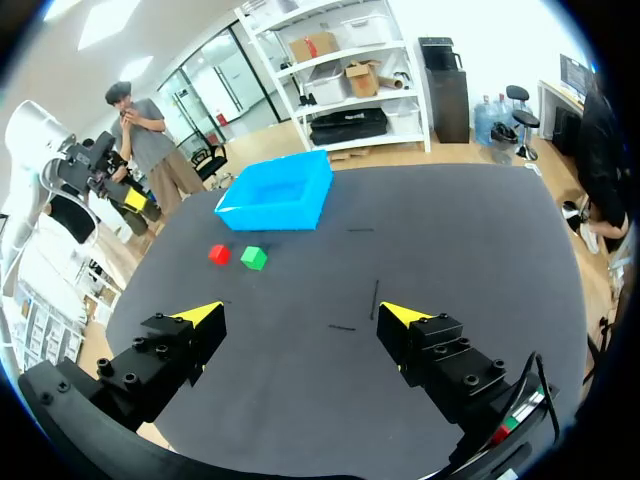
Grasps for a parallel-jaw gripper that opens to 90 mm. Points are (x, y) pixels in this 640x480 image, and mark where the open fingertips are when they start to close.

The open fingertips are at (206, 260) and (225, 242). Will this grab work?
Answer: No

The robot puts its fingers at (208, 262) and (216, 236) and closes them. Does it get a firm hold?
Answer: No

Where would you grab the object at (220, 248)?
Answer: [[212, 267], [230, 246]]

